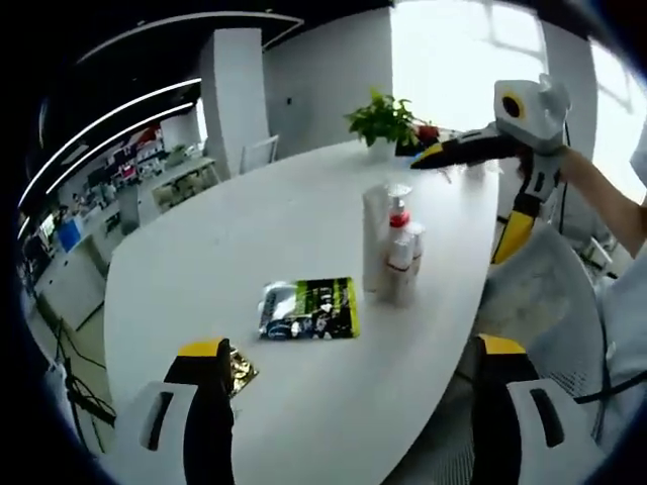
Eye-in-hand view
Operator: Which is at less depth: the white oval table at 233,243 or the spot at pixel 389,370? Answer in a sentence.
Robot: In the comparison between the white oval table at 233,243 and the spot at pixel 389,370, the closer to the camera is the spot at pixel 389,370.
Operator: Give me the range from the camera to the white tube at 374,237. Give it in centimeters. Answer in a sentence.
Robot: The camera is separated from the white tube at 374,237 by 25.0 cm.
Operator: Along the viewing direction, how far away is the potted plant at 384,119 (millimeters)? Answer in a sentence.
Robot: The potted plant at 384,119 has a depth from the camera of 875 mm.
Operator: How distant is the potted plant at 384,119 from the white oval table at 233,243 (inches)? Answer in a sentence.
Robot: The distance separating the white oval table at 233,243 and the potted plant at 384,119 is roughly 33.7 in.
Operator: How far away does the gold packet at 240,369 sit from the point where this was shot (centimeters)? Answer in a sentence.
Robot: The distance between the lens and the gold packet at 240,369 is 24.0 cm.
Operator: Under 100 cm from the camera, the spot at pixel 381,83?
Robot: No.
